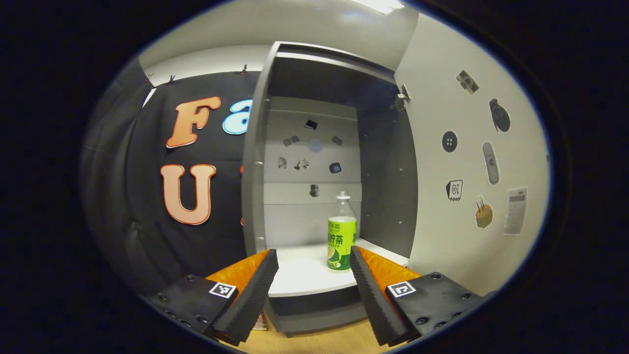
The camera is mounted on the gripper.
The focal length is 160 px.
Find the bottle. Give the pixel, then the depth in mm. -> 341,234, 302 mm
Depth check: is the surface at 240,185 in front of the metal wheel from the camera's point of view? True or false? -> Not in view
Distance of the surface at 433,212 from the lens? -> Approximately 261 mm
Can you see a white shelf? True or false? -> True
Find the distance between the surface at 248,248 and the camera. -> Approximately 198 mm
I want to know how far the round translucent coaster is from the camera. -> Not in this picture
